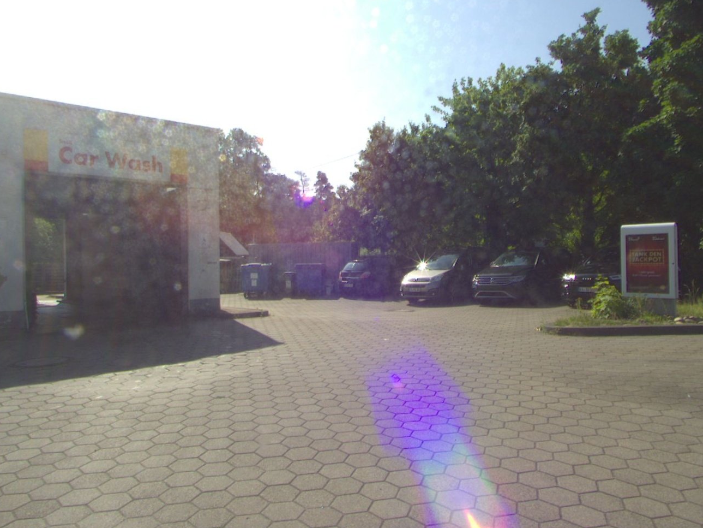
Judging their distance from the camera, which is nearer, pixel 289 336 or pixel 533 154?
pixel 289 336

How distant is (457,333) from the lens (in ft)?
31.8

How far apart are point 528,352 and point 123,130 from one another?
31.6ft

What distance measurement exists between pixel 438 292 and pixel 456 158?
6379 millimetres

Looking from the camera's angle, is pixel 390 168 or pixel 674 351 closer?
pixel 674 351

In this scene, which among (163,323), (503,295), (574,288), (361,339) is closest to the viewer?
(361,339)

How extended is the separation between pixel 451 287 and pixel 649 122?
728 cm

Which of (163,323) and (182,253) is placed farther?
(182,253)

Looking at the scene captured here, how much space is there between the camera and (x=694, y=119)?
12.8 metres

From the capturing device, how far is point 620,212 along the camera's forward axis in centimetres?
1672

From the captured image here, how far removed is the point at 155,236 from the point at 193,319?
2834mm

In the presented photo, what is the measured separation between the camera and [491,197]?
20.2 m

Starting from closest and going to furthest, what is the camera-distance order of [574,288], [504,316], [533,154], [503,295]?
1. [504,316]
2. [574,288]
3. [503,295]
4. [533,154]

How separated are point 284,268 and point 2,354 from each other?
15888 mm

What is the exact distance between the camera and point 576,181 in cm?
1922

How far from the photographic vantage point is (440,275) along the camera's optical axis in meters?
17.7

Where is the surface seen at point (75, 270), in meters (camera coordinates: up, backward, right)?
(-0.22, -21.13, -10.97)

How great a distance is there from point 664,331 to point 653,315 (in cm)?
123

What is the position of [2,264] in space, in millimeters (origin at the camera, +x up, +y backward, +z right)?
(-5, -10377, -6820)

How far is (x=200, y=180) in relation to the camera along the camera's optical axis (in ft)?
43.2

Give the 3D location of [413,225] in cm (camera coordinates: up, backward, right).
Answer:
(156, -2236, 256)

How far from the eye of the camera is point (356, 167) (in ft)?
80.1

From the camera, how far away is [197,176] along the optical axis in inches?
516
